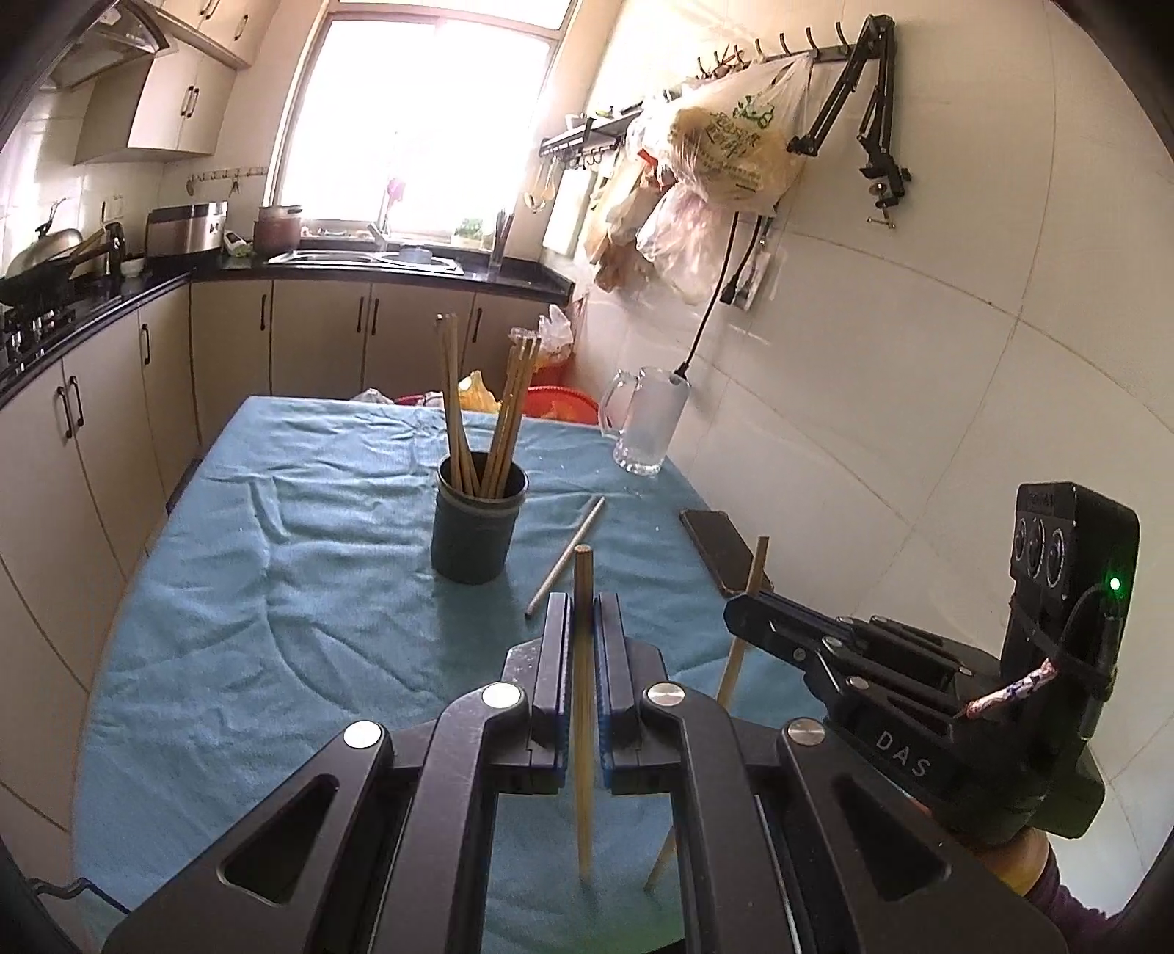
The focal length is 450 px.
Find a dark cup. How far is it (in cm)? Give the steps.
Position in the image: (470, 531)
Opposite edges: (434, 518), (514, 526)
Span in the image = sqrt((514 - 434)**2 + (526 - 518)**2) = 80 px
Real span ~ 7.2 cm
Distance = focal length * real span / span in the image = 450 * 7.2 / 80 = 40.5 cm
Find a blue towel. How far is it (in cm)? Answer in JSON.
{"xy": [287, 610], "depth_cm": 31.2}
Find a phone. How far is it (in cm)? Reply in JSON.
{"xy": [715, 534], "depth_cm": 59.5}
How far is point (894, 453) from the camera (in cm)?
49.0
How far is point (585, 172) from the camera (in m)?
1.405
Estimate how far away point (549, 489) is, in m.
0.592
